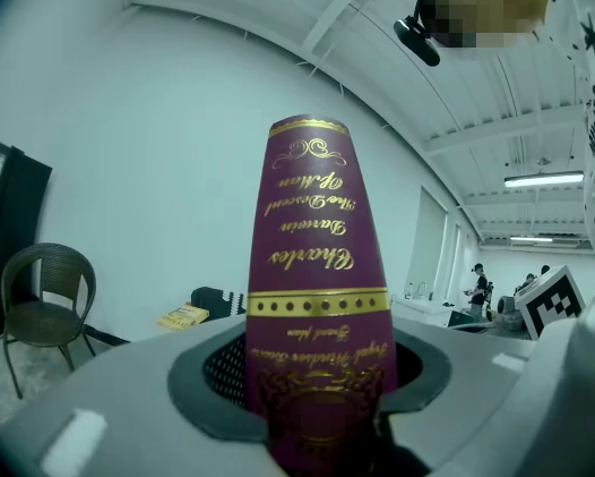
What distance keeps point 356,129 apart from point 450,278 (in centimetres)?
344.1

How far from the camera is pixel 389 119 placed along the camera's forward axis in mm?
1446

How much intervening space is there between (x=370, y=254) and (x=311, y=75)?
188.4 centimetres

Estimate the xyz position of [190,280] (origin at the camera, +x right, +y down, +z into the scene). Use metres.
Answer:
(-0.677, 0.266, 0.990)

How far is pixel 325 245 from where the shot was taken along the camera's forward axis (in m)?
0.072

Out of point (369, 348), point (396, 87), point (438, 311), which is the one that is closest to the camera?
point (369, 348)

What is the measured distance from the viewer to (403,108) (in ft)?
4.541

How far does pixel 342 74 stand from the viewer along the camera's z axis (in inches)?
45.00

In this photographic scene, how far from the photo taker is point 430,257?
2.299 m

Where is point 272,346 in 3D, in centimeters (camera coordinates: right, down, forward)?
(-1.1, 4.5, 6.6)

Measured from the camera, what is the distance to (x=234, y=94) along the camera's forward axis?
100.0 centimetres

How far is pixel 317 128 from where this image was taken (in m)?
0.093

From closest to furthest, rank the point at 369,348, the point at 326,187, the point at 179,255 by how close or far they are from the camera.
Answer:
the point at 369,348
the point at 326,187
the point at 179,255

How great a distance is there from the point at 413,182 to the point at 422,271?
4.389 ft

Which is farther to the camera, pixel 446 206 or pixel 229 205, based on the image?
pixel 446 206

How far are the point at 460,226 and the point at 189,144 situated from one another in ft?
15.374

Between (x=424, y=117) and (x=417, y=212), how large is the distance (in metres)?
1.192

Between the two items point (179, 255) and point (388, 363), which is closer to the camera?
point (388, 363)

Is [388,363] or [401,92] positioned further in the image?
[401,92]

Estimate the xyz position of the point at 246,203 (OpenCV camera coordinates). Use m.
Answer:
(-0.345, -0.231, 1.109)

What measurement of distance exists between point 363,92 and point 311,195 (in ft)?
6.283

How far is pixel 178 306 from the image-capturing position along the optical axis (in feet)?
3.137

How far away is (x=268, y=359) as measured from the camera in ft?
0.214
